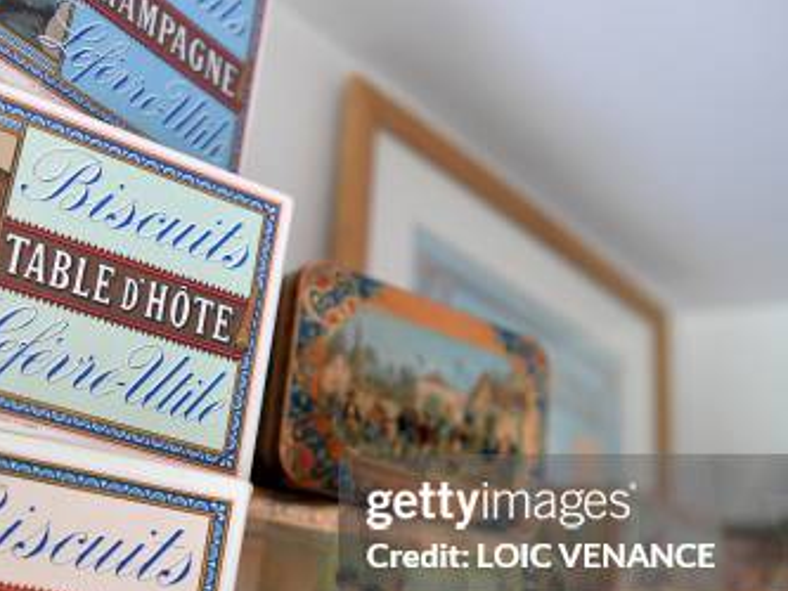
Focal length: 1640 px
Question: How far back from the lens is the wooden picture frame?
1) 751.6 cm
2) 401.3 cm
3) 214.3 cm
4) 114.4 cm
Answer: 4

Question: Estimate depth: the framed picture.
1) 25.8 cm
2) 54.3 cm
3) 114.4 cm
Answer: 3

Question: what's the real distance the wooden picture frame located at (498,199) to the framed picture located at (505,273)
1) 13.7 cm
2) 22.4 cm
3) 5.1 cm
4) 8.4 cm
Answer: 3

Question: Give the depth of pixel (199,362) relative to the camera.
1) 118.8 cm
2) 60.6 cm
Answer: 2

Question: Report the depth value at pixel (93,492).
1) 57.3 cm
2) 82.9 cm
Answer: 1

